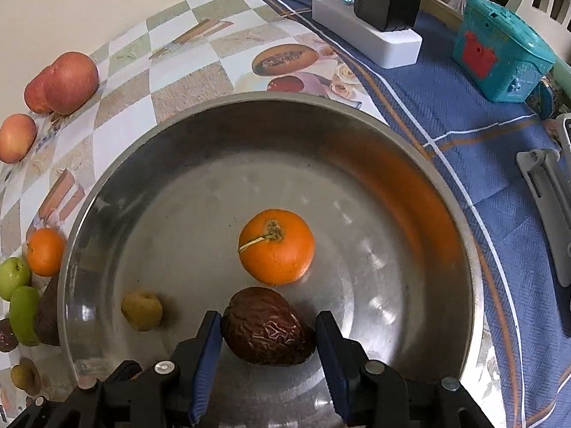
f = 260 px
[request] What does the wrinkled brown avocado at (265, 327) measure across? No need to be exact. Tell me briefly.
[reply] 4 centimetres
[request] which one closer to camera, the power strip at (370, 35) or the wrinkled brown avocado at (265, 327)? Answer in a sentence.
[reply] I'd say the wrinkled brown avocado.
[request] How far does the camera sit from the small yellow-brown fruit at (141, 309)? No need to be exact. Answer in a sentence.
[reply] I'd estimate 13 centimetres.
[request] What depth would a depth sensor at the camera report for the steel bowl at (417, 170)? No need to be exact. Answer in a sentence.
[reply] The steel bowl at (417, 170) sits about 11 centimetres away.
